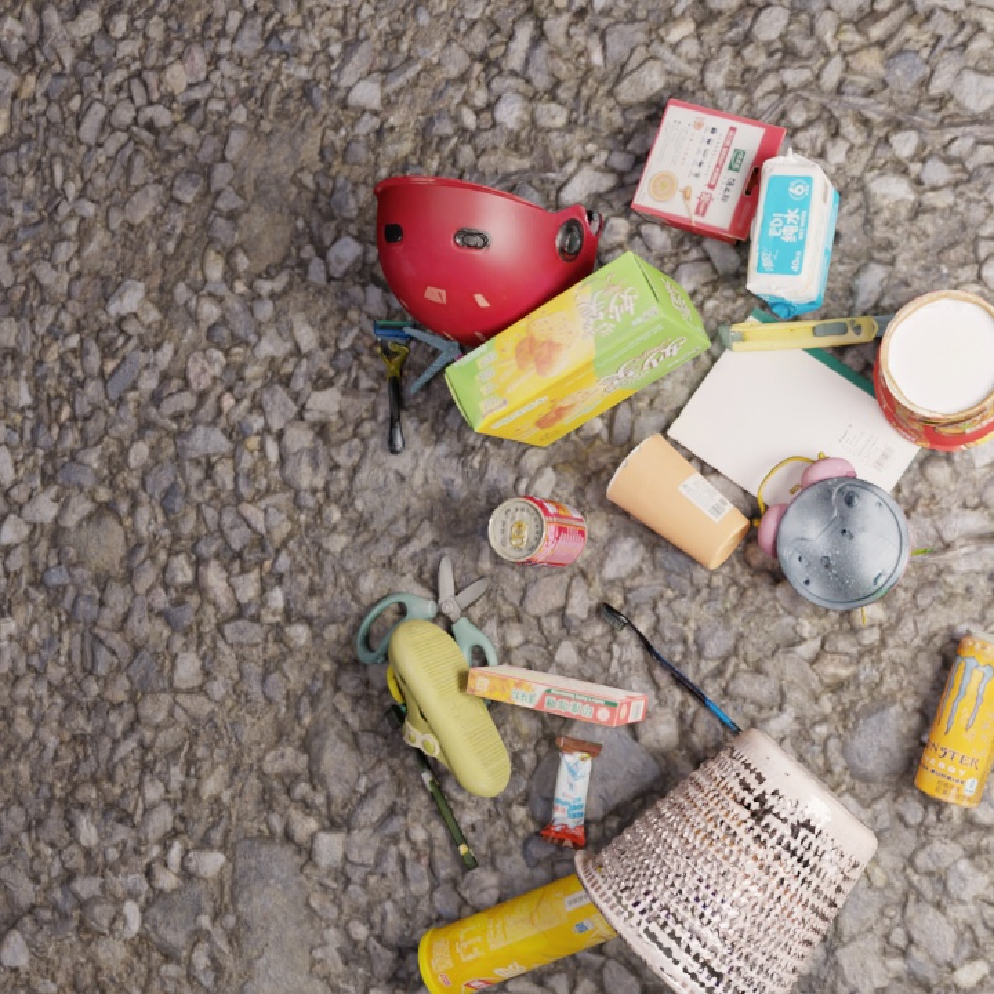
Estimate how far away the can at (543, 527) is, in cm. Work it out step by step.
Edges: (486, 531), (587, 531)
Physical size parallel to the image plane ≈ 9.7 cm
Size in the image = 587 - 486 = 101 px
Focal length ≈ 1270 px
Depth = focal length · physical size / size in the image = 1270 · 9.7 / 101 = 122.0 cm
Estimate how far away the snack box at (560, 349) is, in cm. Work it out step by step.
Edges: (468, 424), (683, 288)
Physical size parallel to the image plane ≈ 23.8 cm
Size in the image = √((683 - 468)² + (424 - 288)²) = 254 px
Depth = focal length · physical size / size in the image = 1270 · 23.8 / 254 = 119.0 cm
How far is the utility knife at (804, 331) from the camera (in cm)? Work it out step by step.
Edges: (718, 336), (883, 331)
Physical size parallel to the image plane ≈ 15.3 cm
Size in the image = √((883 - 718)² + (336 - 331)²) = 165 px
Depth = focal length · physical size / size in the image = 1270 · 15.3 / 165 = 117.8 cm
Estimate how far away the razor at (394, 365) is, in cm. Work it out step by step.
Edges: (385, 320), (402, 452)
Physical size parallel to the image plane ≈ 14.0 cm
Size in the image = √((402 - 385)² + (452 - 320)²) = 133 px
Depth = focal length · physical size / size in the image = 1270 · 14.0 / 133 = 133.7 cm
